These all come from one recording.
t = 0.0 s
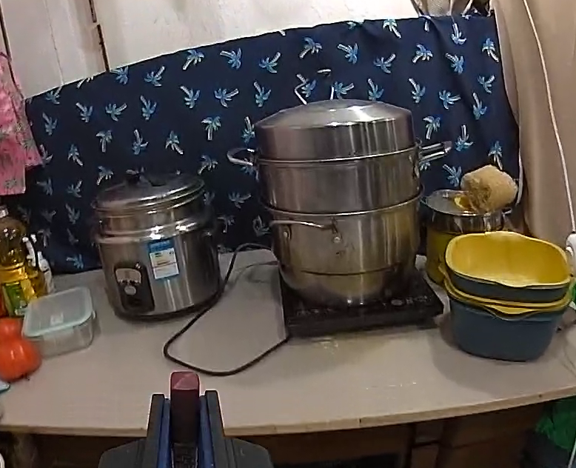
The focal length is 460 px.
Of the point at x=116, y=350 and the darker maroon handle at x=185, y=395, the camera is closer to the darker maroon handle at x=185, y=395.
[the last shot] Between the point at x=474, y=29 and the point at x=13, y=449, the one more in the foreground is the point at x=13, y=449.
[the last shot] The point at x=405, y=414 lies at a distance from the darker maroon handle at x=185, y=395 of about 0.548m.
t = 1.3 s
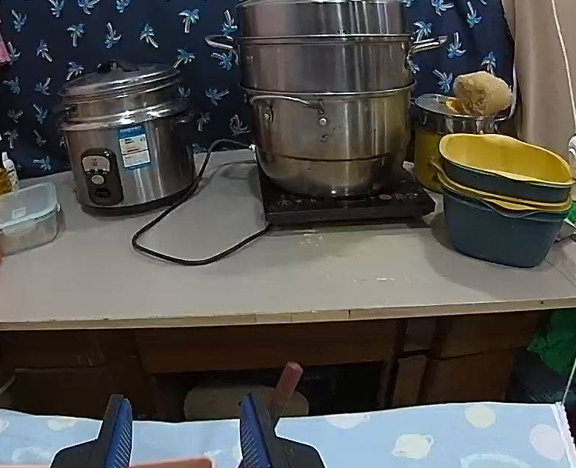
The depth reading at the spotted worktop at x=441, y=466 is 0.374m.
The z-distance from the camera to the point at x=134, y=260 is 0.676m.
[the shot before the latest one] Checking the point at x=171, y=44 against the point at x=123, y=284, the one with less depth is the point at x=123, y=284.
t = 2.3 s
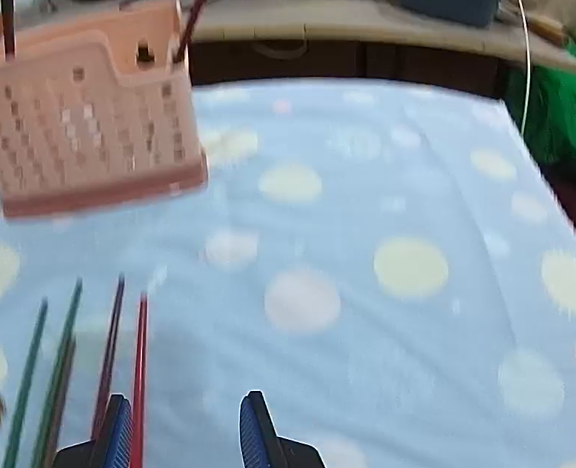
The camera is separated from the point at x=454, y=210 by 0.354m.
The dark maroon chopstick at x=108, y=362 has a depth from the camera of 0.247m.
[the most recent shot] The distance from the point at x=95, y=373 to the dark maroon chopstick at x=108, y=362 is 0.010m.
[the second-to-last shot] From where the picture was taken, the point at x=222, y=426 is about 0.430m away.
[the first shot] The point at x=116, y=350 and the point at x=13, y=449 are 0.305m apart.
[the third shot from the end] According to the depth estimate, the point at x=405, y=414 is 0.580m from the camera.
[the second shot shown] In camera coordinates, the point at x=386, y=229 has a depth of 0.739m.
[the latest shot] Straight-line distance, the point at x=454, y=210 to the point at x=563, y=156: 0.666m.
